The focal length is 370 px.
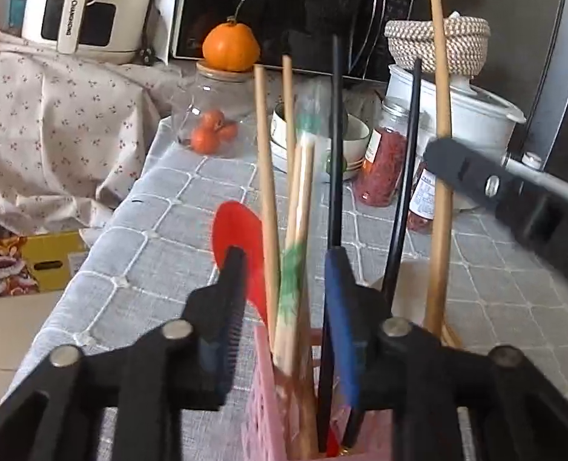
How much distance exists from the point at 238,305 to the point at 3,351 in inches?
24.89

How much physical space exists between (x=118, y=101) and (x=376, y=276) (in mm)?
456

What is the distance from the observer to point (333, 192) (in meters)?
0.150

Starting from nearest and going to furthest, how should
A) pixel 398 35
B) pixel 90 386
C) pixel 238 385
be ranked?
pixel 90 386, pixel 238 385, pixel 398 35

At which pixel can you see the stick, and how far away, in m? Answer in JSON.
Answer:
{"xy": [443, 213], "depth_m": 0.144}

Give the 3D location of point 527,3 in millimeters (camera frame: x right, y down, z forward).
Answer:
(504, -434, 531)

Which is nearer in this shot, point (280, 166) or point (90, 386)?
point (90, 386)

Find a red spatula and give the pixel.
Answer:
(235,239)

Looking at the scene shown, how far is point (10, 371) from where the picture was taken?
0.461m

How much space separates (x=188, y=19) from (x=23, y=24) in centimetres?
32.4

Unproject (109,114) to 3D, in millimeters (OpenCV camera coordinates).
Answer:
(-280, -176, 526)

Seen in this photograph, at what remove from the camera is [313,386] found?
0.165 metres

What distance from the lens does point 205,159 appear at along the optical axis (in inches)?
20.31

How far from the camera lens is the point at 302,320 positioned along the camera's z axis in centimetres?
15.6

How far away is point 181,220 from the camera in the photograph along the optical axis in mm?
389

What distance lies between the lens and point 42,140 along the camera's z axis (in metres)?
0.491

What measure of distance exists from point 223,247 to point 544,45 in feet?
2.416

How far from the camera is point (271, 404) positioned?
0.137 m

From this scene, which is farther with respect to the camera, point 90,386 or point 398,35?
point 398,35
